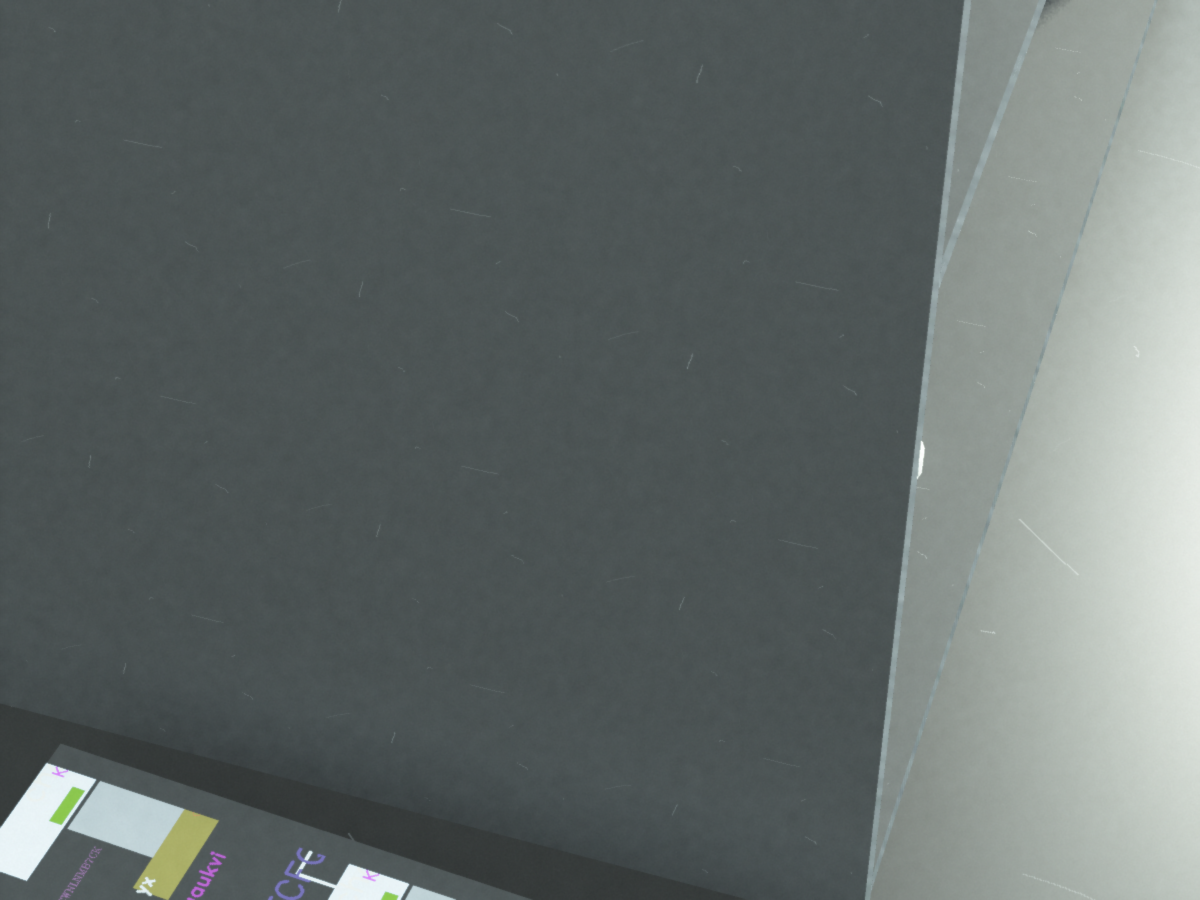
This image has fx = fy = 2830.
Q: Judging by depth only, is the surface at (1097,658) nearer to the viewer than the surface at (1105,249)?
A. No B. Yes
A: B
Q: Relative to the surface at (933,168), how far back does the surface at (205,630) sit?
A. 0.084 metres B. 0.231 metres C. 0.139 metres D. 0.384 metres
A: C
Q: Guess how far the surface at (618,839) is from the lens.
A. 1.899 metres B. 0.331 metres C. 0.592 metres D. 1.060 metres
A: C
